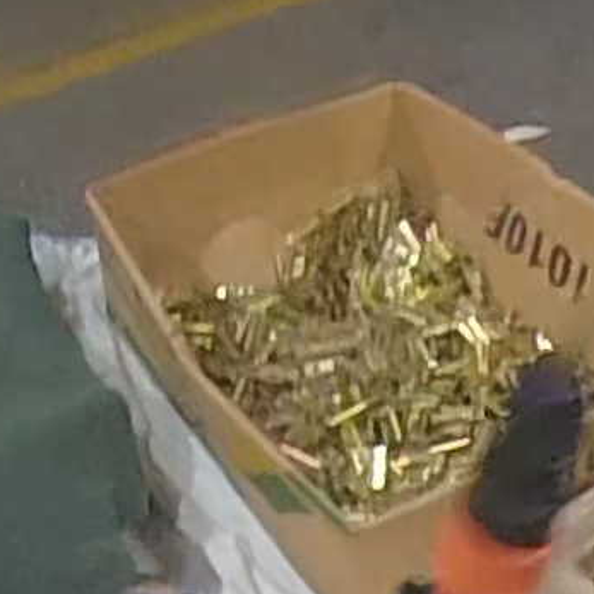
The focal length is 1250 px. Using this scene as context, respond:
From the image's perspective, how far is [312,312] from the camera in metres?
0.942

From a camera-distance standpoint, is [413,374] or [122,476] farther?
[413,374]

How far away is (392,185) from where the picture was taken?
1.026 m

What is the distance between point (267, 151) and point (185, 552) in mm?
347

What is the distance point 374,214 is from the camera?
3.288 ft

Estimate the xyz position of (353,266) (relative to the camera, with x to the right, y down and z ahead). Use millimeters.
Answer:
(44, -24, 968)

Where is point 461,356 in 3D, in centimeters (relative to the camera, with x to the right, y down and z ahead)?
(11.6, 4.2, 88.4)

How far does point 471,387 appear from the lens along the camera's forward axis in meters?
0.845

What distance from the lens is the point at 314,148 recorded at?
997 millimetres

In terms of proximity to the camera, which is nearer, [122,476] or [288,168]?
[122,476]

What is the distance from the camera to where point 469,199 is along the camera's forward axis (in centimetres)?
95.4

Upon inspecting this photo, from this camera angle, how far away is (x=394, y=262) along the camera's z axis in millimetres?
969

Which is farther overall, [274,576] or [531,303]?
[531,303]

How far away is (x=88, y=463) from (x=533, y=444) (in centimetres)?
29.1

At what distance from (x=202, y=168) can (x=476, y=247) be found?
21.8 centimetres

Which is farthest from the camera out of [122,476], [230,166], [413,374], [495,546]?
[230,166]

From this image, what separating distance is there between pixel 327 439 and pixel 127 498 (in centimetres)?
15.4

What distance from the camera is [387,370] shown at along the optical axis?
87.7 centimetres

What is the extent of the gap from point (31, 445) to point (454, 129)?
41.1cm

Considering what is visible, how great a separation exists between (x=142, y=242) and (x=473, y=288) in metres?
0.261

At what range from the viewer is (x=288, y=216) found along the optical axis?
3.332ft

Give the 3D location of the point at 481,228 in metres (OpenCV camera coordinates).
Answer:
(0.138, -0.051, 0.943)

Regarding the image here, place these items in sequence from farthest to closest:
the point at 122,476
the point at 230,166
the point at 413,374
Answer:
the point at 230,166 → the point at 413,374 → the point at 122,476
